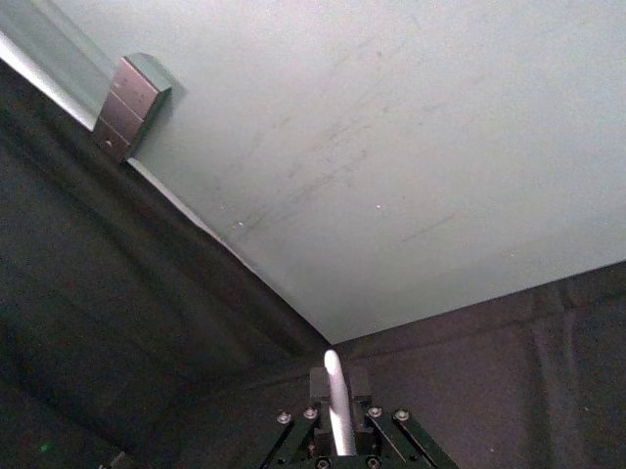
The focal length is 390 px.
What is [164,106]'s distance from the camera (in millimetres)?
787

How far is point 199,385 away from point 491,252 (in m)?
0.668

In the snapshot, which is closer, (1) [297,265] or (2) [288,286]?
(1) [297,265]

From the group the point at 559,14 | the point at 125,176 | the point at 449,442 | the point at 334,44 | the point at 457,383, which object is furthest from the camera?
the point at 125,176

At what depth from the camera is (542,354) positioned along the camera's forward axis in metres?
0.309

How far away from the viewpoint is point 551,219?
0.638 m

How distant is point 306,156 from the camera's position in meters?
0.739

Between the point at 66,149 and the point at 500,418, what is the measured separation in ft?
3.171

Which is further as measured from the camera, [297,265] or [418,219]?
[297,265]

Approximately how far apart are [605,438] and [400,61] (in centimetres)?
51.5

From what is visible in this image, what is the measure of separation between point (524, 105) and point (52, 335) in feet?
3.229

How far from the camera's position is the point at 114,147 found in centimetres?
86.4

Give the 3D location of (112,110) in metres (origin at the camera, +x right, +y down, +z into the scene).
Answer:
(-0.416, -0.259, 0.797)

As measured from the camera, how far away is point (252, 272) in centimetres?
100.2

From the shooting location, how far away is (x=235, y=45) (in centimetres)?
65.3

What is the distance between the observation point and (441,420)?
0.336 metres

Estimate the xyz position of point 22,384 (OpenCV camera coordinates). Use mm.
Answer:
(-580, 299, 762)

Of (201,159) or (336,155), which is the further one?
(201,159)

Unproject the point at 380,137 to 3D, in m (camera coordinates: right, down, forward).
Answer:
(0.117, -0.168, 0.659)

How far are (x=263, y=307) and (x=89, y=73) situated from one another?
2.164ft

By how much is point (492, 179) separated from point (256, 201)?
47.9 centimetres

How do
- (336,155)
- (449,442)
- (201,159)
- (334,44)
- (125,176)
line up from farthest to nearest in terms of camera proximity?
(125,176), (201,159), (336,155), (334,44), (449,442)

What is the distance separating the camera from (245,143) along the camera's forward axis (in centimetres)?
77.1
